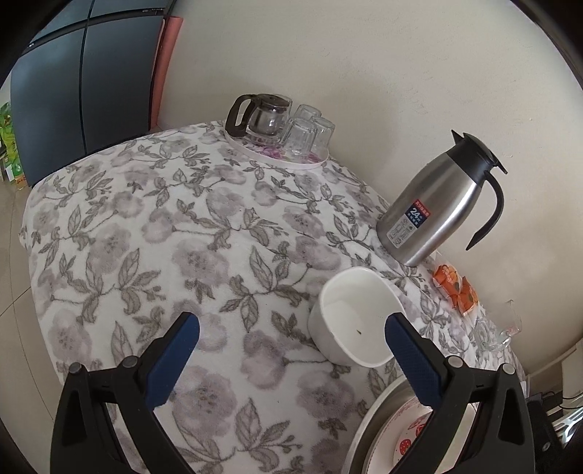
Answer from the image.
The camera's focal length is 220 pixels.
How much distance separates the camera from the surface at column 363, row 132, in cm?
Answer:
50.1
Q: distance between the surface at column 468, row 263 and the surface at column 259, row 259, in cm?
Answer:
55.0
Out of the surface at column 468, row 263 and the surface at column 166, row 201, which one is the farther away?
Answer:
surface at column 468, row 263
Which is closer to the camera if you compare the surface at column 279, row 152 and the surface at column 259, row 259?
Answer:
surface at column 259, row 259
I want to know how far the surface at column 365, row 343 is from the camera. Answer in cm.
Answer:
26.3
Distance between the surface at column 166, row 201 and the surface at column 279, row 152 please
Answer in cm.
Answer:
26.3
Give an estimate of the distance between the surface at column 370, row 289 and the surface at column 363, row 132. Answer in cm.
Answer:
43.4
